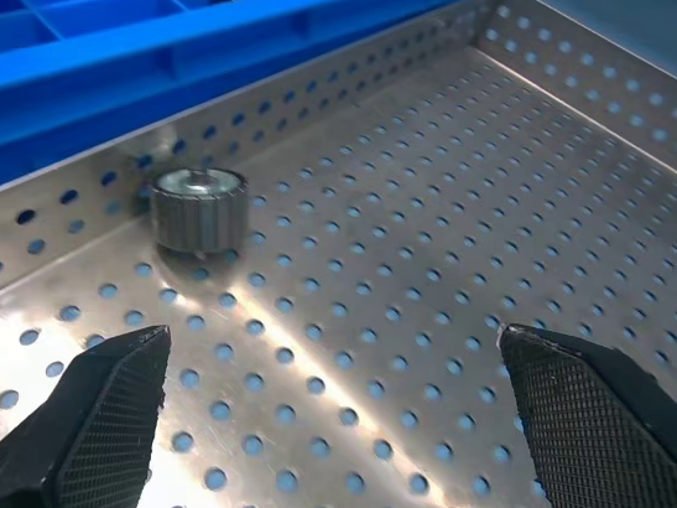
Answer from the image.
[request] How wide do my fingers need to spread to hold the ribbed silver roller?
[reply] about 36 mm
